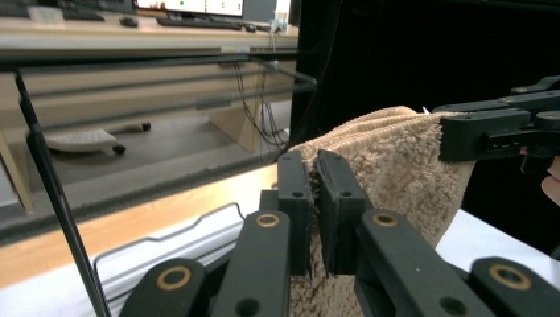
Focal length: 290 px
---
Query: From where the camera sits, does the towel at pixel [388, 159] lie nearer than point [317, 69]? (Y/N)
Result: Y
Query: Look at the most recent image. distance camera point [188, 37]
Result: 129.2 cm
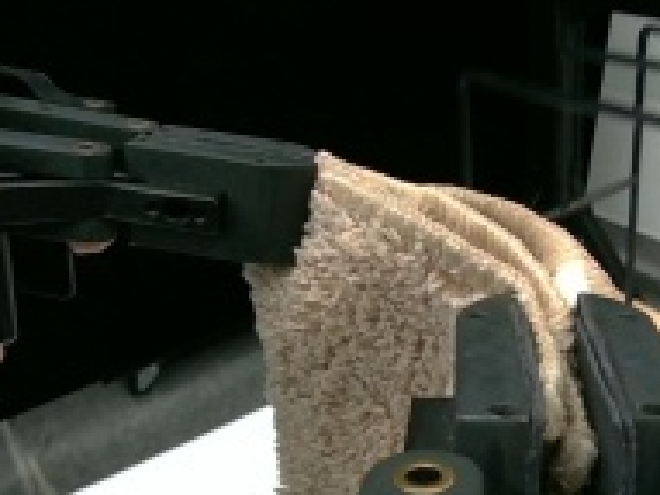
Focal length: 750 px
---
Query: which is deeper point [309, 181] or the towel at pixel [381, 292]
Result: point [309, 181]
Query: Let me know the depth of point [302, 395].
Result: 16.8 cm
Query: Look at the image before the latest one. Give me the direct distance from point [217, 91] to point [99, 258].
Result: 129.4 cm
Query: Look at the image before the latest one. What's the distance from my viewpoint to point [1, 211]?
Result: 115.1 cm
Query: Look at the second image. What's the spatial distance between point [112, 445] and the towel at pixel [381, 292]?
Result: 153.3 cm
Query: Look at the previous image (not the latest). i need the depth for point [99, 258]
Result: 37.6 cm
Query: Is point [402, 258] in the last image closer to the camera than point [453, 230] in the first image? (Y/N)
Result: Y
